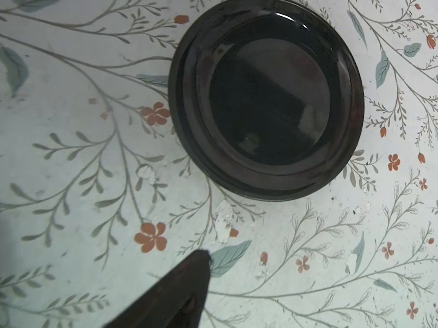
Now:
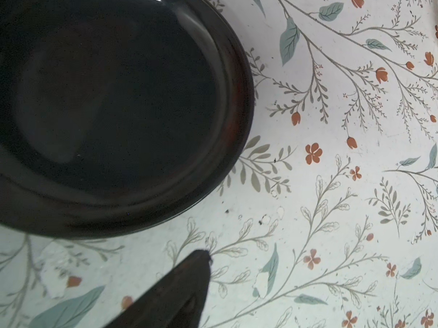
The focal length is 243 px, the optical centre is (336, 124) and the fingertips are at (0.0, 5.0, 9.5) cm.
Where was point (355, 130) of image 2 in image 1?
[424, 148]
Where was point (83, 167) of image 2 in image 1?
[251, 146]
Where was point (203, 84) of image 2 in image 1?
[328, 96]
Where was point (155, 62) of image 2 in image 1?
[302, 76]
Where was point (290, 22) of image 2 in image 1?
[383, 55]
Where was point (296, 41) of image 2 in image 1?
[387, 70]
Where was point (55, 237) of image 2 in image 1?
[229, 193]
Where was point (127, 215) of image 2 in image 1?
[273, 188]
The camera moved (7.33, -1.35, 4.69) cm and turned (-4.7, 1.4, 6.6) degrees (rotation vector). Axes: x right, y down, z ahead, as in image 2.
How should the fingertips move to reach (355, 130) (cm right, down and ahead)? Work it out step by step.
Same point in image 1: (424, 148)
Lens distortion: small
With the camera's turn undone = (424, 148) rotated by (4.7, -1.4, -6.6) degrees = (418, 118)
Shift in x = 418 - 355 = 63 px
Pixels from centre = 418 - 336 = 82 px
Depth = (focal length * move right - pixels from centre * move ahead) / shift = (243 * 7.33 - 82 * 4.69) / 63 = (1781.19 - 384.58) / 63 = 1396.61 / 63 = 22.2 cm
Right of the camera = (x - centre x) * depth / focal length = (355 - 336) * 22.2 / 243 = 1.7 cm
Down from the camera = (y - centre y) * depth / focal length = (130 - 124) * 22.2 / 243 = 0.5 cm
Offset = (right, down, depth) - fingertips = (1.7, 0.5, 22.2) - (0.0, 5.0, 9.5) = (1.7, -4.5, 12.7) cm
Between the fingers? no
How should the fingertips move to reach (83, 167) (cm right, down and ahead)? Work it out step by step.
Same point in image 1: (251, 146)
Lens distortion: small
With the camera's turn undone = (251, 146) rotated by (4.7, -1.4, -6.6) degrees = (247, 136)
Shift in x = 247 - 83 = 164 px
Pixels from centre = 247 - 336 = -89 px
Depth = (focal length * move right - pixels from centre * move ahead) / shift = (243 * 7.33 - (-89) * 4.69) / 164 = (1781.19 - (-417.41)) / 164 = 2198.6 / 164 = 13.4 cm
Right of the camera = (x - centre x) * depth / focal length = (83 - 336) * 13.4 / 243 = -14.0 cm
Down from the camera = (y - centre y) * depth / focal length = (167 - 124) * 13.4 / 243 = 2.4 cm
Offset = (right, down, depth) - fingertips = (-14.0, 2.4, 13.4) - (0.0, 5.0, 9.5) = (-14.0, -2.6, 3.9) cm
Between the fingers? no
